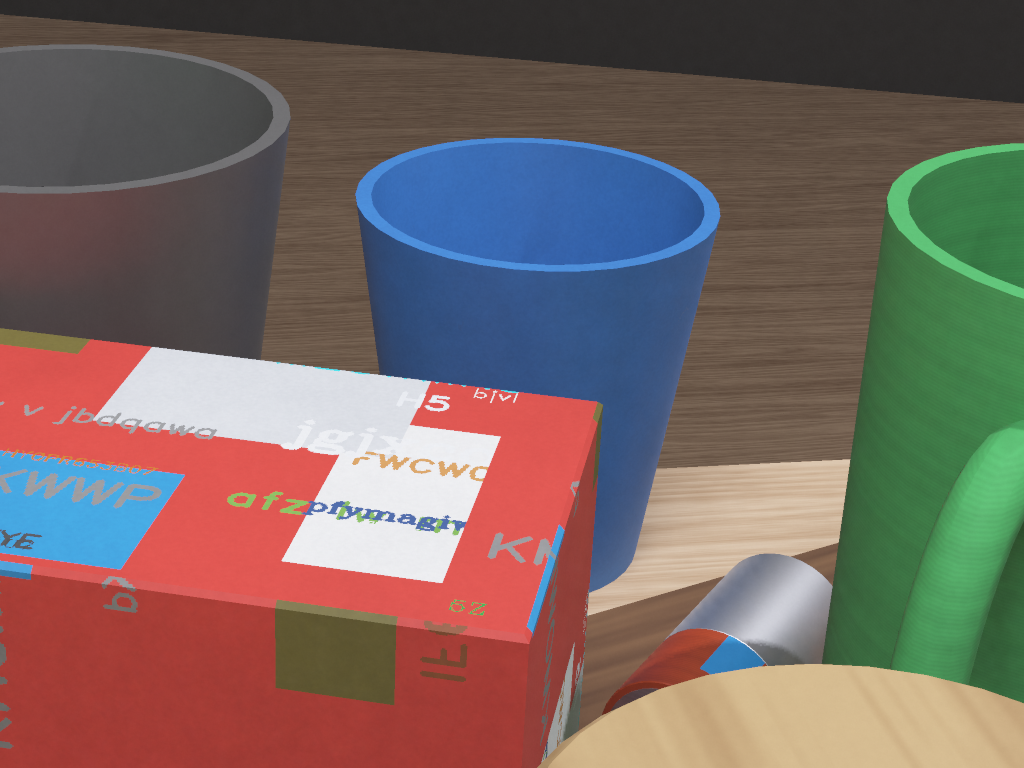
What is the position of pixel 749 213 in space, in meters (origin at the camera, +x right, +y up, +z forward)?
(0.323, 0.232, 2.712)

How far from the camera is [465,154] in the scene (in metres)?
0.41

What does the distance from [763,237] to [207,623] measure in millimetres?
2423

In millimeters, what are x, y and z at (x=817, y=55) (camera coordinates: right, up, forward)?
(493, 530, 3217)

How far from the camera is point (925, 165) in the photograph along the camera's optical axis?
1.003ft

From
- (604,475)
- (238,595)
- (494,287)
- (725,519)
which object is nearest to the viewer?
(238,595)

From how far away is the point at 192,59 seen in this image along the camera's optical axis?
37.8 cm

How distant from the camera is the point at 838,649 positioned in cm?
31.3

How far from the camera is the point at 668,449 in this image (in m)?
2.09

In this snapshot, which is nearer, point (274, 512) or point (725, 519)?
point (274, 512)

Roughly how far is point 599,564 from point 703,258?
0.220 feet

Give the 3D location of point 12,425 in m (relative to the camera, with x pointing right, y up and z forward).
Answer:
(-0.072, -0.006, 0.287)

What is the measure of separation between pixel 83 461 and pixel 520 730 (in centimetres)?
7.5

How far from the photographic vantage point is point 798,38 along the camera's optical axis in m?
3.21

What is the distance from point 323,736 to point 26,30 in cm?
320.8

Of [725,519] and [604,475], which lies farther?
[725,519]

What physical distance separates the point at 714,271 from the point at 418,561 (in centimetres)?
228.8

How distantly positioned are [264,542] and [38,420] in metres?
0.05

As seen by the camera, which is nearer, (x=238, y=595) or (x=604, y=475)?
(x=238, y=595)

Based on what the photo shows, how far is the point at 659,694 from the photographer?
0.668ft

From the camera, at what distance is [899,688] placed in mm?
207

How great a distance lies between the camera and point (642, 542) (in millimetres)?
422

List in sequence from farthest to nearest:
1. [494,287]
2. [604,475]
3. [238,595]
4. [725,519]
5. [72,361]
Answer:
[725,519] > [604,475] > [494,287] > [72,361] > [238,595]
